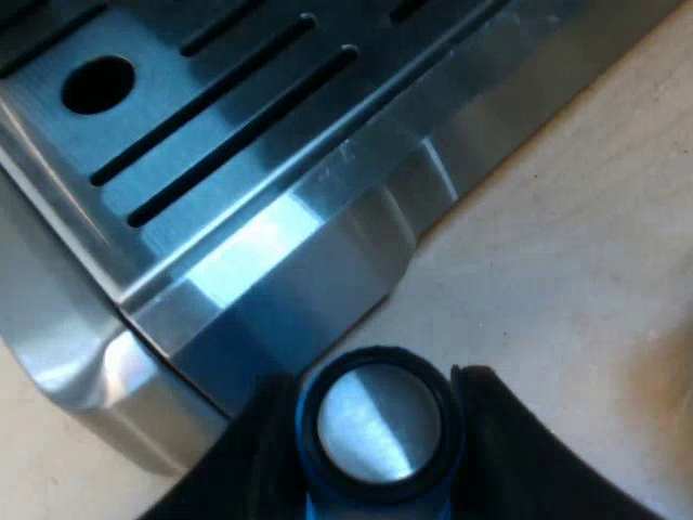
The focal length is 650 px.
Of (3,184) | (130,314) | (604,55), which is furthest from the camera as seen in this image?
(604,55)

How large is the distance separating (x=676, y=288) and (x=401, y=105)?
0.093 m

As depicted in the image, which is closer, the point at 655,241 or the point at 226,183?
the point at 226,183

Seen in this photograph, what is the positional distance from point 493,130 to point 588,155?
0.168 ft

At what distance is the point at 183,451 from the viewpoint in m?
0.152

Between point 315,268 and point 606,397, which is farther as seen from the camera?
point 606,397

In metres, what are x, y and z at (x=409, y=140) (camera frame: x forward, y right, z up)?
(0.150, 0.012, 0.031)

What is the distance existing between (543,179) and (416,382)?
0.122 metres

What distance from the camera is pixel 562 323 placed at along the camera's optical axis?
7.09 inches

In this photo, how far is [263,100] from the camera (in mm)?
155

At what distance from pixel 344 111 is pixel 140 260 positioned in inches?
2.22

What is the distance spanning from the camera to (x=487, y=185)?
202 mm

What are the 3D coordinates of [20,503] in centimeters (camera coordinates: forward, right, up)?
(17.7, -9.0, -6.1)

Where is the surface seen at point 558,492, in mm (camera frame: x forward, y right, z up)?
(77, 23, -25)

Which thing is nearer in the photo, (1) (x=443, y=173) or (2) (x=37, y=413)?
(1) (x=443, y=173)

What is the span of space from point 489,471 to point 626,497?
0.060ft

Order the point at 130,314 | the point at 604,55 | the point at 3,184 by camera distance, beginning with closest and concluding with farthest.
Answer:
the point at 130,314, the point at 3,184, the point at 604,55

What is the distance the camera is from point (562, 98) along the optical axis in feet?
0.593

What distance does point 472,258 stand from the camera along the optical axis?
0.630 ft

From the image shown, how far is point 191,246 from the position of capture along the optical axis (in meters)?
0.140

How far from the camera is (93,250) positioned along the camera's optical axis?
0.141 metres

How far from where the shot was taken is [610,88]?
21.2 cm
